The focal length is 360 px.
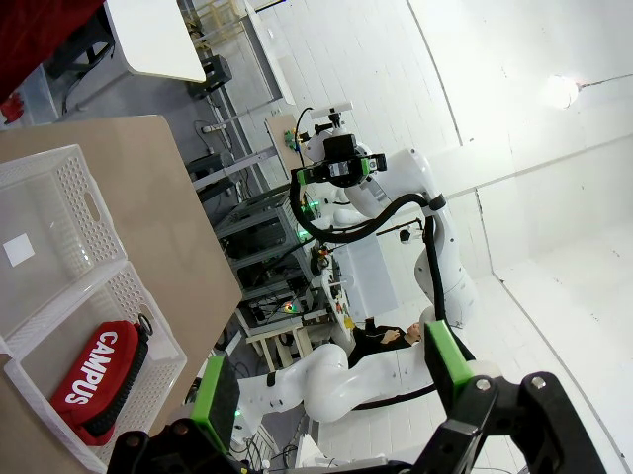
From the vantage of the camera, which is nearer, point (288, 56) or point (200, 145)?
point (200, 145)

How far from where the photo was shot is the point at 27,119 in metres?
1.197

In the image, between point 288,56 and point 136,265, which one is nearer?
point 136,265

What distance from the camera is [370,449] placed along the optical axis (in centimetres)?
259.3

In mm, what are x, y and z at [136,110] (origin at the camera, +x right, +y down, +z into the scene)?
(-1307, -962, 2246)

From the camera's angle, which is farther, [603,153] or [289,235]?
[603,153]

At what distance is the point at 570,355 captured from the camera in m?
2.445

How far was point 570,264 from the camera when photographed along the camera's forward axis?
3.536 m

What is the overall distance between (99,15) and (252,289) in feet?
7.441

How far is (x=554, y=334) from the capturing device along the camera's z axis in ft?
9.121

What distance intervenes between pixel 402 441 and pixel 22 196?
115.18 inches

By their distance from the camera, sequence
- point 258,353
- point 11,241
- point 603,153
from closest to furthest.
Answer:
point 11,241
point 258,353
point 603,153

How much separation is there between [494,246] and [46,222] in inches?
175.26

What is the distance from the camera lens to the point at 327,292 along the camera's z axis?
2.618m

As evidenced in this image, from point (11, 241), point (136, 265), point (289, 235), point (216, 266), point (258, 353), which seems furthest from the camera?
point (258, 353)

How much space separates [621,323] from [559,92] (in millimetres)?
2393

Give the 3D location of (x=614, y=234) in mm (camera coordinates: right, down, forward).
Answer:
(3805, -113, 3487)

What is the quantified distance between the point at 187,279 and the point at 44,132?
47.7cm

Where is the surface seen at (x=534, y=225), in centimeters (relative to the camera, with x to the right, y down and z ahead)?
(267.1, -21.8, 388.5)

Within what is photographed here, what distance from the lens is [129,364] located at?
0.435 meters

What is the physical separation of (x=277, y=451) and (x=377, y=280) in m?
1.958

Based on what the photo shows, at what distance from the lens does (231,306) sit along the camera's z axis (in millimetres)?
1005

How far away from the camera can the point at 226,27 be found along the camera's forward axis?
325.3cm
